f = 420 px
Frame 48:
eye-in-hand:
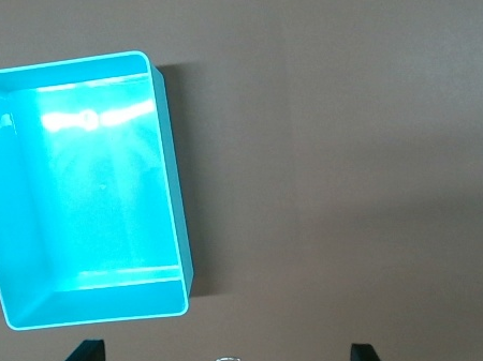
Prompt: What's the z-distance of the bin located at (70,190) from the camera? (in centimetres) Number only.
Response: 60.9

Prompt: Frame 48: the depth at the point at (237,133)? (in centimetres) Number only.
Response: 58.3

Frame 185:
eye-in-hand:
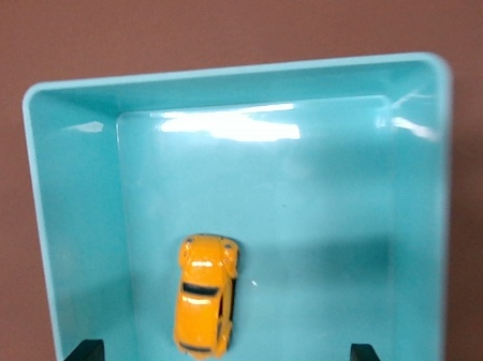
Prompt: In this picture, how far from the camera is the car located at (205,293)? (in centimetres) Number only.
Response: 31.8

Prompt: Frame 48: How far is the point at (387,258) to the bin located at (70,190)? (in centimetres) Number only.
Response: 47.3

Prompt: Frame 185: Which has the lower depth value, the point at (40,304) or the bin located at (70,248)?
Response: bin located at (70,248)

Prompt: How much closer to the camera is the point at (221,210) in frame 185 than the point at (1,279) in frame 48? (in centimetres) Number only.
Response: 20.2

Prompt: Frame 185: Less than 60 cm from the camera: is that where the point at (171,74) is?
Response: yes

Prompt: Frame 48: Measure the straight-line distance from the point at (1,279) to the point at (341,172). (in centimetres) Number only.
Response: 47.8

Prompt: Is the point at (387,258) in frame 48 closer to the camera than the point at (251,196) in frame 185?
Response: no

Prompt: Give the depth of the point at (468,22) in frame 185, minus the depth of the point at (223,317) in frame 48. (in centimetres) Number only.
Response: -32.2

